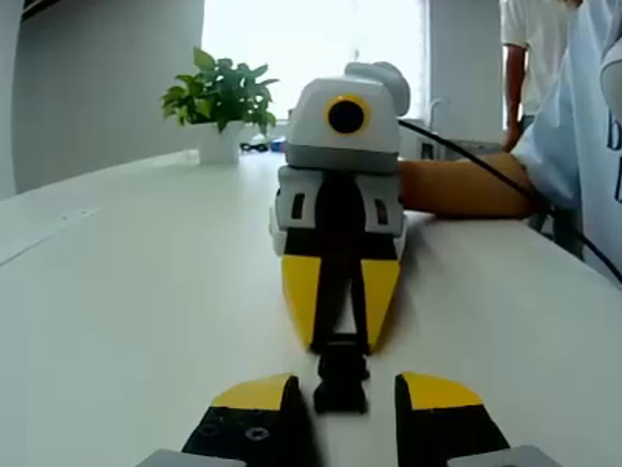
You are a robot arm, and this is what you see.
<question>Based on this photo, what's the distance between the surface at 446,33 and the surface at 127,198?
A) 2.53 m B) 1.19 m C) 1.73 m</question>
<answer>A) 2.53 m</answer>
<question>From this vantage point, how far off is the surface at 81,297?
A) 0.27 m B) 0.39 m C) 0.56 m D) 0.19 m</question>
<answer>D) 0.19 m</answer>
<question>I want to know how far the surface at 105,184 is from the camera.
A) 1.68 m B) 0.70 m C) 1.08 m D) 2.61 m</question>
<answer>B) 0.70 m</answer>
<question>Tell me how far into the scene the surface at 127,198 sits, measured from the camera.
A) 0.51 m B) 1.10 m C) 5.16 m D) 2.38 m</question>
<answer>A) 0.51 m</answer>
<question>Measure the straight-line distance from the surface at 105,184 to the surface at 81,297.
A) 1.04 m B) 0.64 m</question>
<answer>B) 0.64 m</answer>
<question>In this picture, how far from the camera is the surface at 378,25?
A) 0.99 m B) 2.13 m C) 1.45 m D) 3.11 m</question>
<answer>B) 2.13 m</answer>
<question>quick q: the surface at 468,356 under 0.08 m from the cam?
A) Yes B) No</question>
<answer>B) No</answer>
